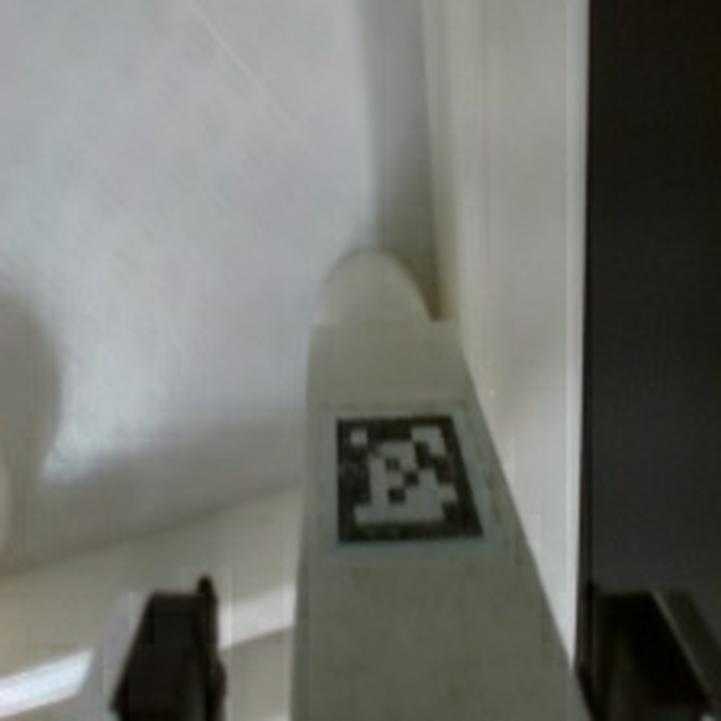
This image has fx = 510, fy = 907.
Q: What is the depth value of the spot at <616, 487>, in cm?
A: 15.7 centimeters.
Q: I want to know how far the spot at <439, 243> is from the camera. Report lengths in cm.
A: 12.7 centimeters.
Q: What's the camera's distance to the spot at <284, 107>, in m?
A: 0.120 meters.
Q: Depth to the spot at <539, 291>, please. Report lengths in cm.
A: 10.8 centimeters.
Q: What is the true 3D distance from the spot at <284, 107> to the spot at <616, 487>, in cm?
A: 11.7 centimeters.
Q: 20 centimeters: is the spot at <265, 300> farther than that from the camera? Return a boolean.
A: False
